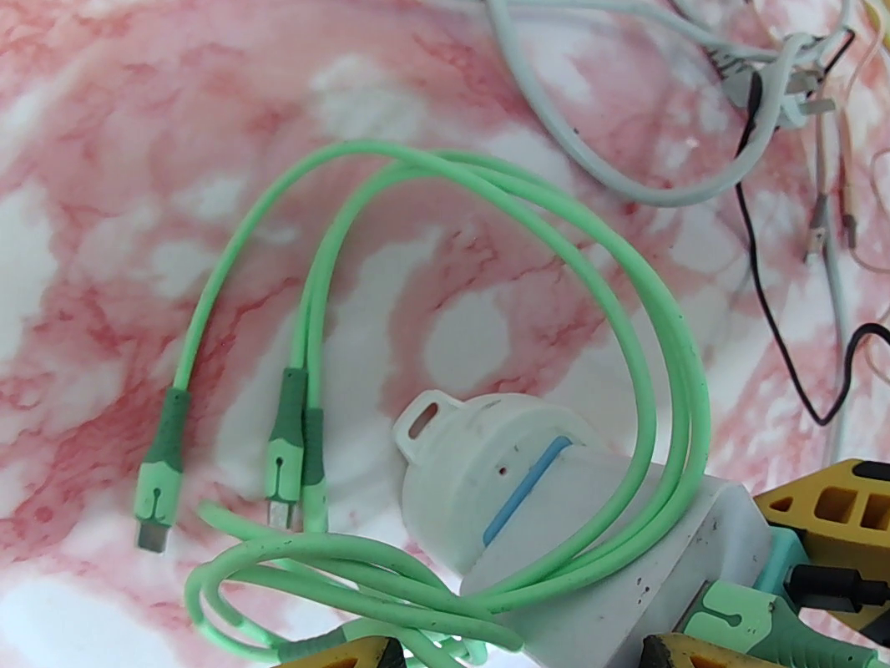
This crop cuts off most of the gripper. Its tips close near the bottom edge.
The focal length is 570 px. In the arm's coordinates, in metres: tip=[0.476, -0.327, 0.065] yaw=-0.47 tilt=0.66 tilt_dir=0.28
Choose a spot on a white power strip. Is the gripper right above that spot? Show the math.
White power strip: pixel (584, 613)
Where the gripper would land: (488, 642)
Offset right in the picture ≈ 0.015 m
Offset up in the picture ≈ 0.005 m
Picture right, in the arm's axes = (cos(yaw), sin(yaw)) = (cos(-0.47), sin(-0.47)) = (0.892, -0.453)
Picture up, in the arm's axes = (-sin(yaw), cos(yaw)) = (0.453, 0.892)
Move = offset right × picture right + offset up × picture up = 0.015 × (0.892, -0.453) + 0.005 × (0.453, 0.892) = (0.016, -0.002) m
Goal = tip + move = (0.476, -0.327) + (0.016, -0.002) = (0.492, -0.329) m
Length of the move = √(0.016² + (-0.002)²) = 0.016 m
Lined up (within 0.02 m)? 0.016 < 0.02, so yes
